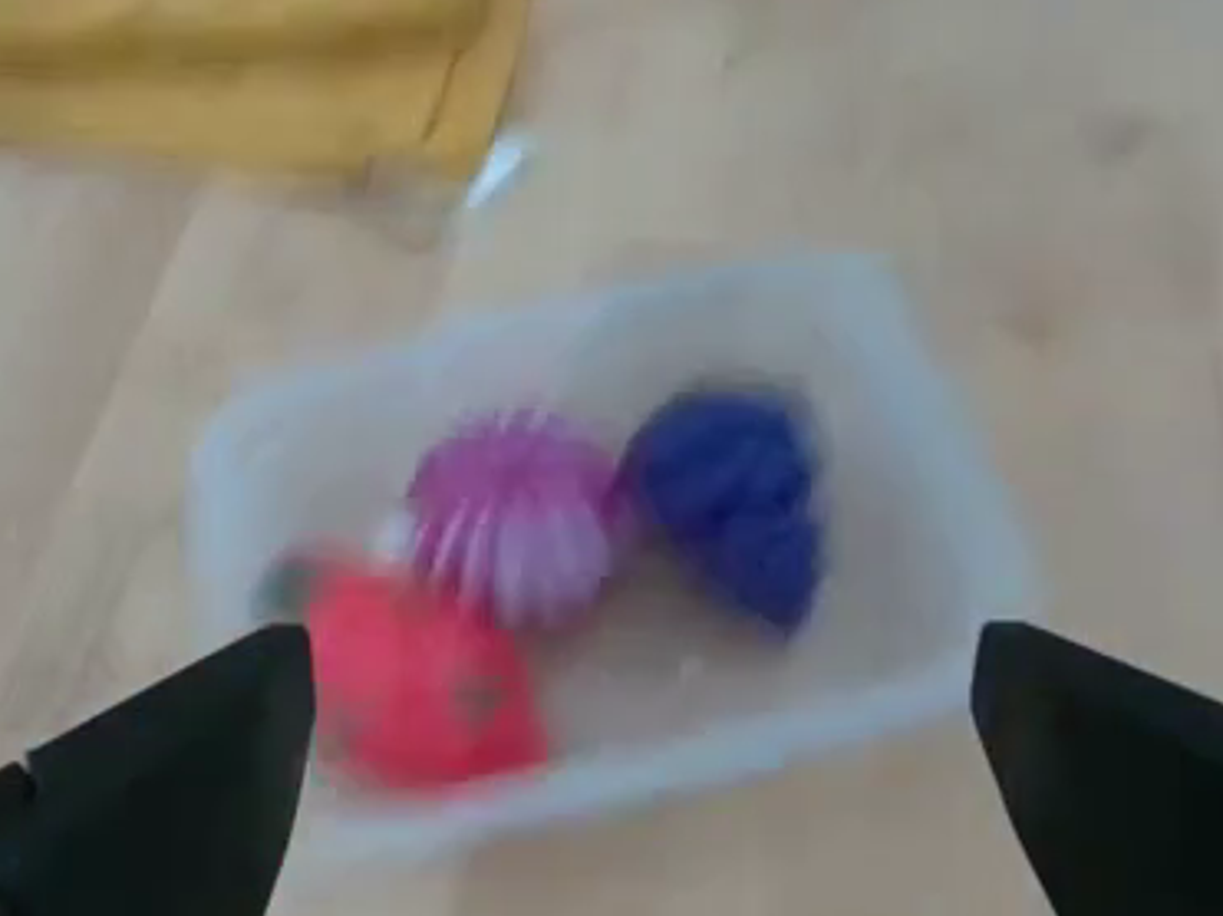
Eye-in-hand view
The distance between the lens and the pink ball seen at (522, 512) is 25 cm.
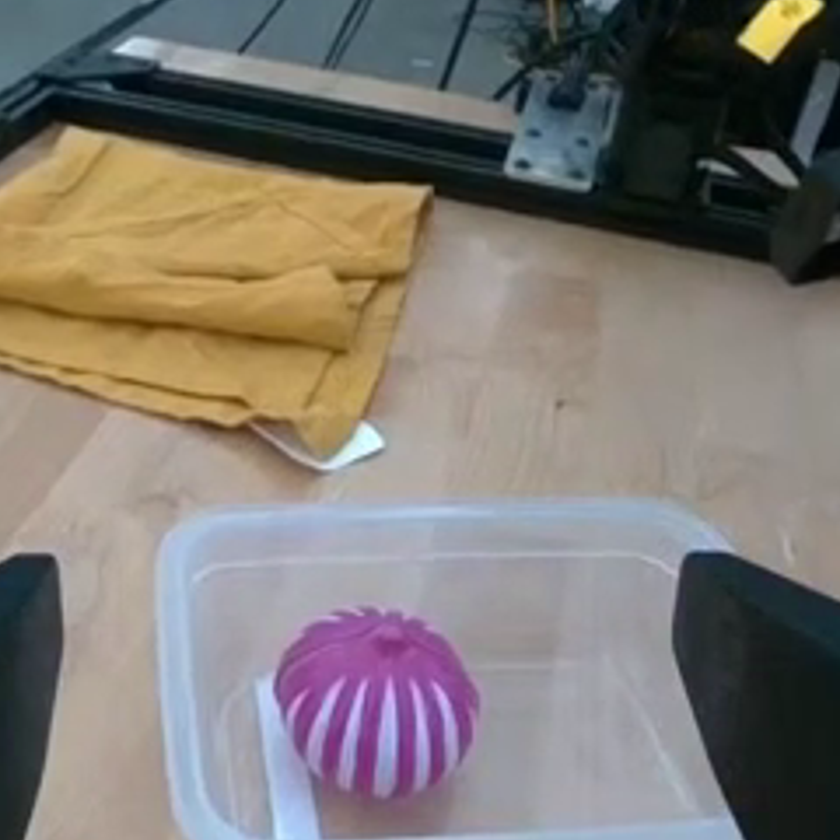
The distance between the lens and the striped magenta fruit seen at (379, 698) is 30 cm.
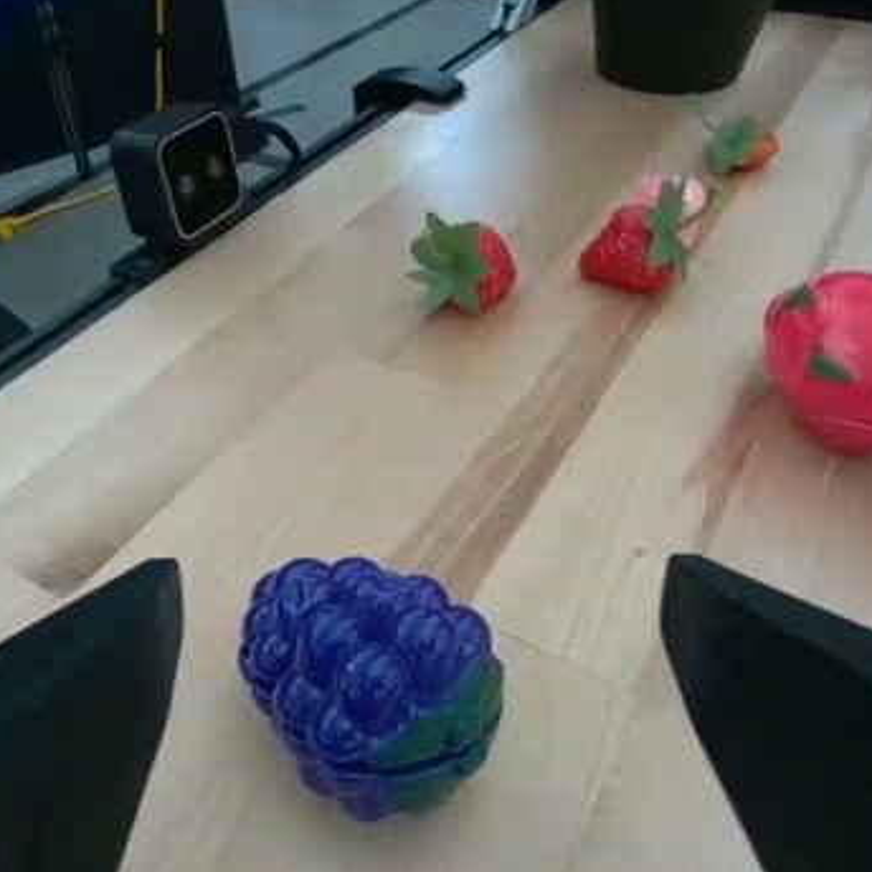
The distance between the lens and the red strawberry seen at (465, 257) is 29 cm.
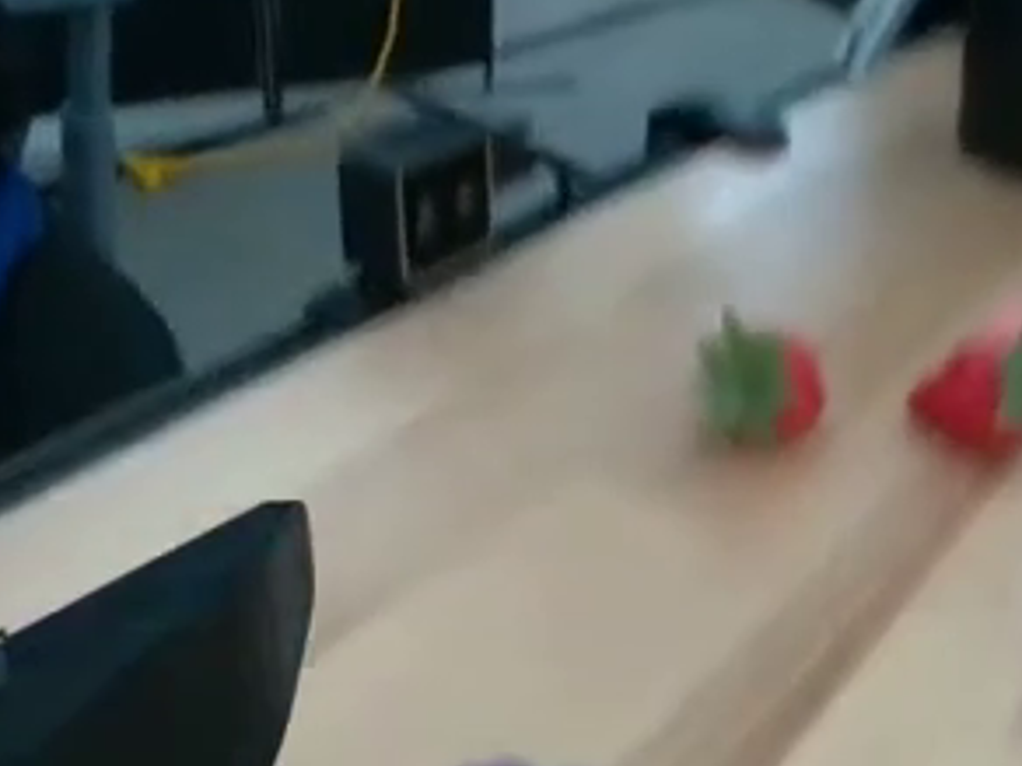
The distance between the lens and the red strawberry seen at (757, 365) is 31 cm.
